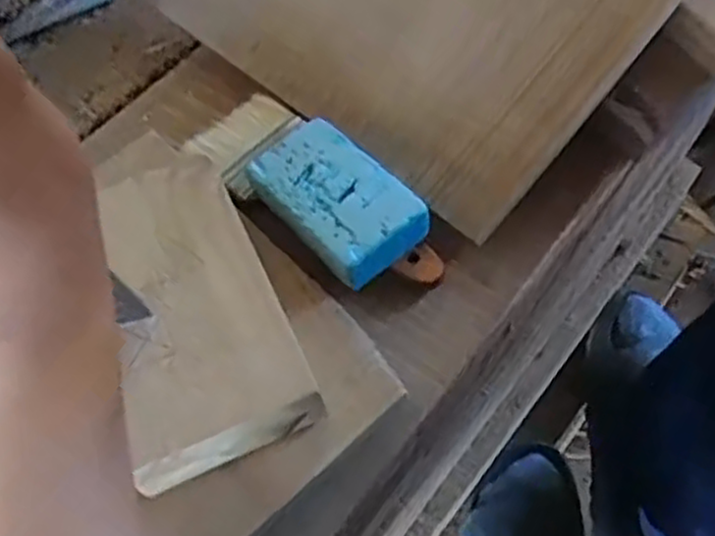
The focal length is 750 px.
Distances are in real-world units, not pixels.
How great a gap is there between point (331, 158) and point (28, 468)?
287 mm

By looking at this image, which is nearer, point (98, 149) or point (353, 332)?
point (353, 332)

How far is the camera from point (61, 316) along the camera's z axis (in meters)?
0.195

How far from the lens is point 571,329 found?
683 millimetres

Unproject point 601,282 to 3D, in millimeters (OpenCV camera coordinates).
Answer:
(228, 13, 702)

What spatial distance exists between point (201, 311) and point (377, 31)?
220 mm

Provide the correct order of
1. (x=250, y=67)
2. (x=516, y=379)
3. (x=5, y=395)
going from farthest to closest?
(x=516, y=379), (x=250, y=67), (x=5, y=395)

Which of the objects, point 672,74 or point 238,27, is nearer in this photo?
point 672,74

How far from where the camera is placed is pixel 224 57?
54.4cm

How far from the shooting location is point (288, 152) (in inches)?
17.71

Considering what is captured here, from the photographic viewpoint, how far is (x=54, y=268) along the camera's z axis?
192 millimetres

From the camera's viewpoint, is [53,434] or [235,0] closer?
[53,434]

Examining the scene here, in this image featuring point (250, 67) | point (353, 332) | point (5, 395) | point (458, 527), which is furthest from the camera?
point (458, 527)

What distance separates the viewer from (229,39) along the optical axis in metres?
0.544

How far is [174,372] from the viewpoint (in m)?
0.359

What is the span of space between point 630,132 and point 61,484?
0.385m

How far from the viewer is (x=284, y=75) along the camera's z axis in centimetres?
51.3

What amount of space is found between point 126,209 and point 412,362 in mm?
178

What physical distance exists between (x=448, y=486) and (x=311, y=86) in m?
0.340

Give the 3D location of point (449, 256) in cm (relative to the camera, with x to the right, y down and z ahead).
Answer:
(5.3, -0.7, 43.5)

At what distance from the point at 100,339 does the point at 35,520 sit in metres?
0.047

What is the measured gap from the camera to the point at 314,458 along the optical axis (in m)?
0.371

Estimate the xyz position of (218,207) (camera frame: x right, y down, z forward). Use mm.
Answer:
(-77, -33, 413)
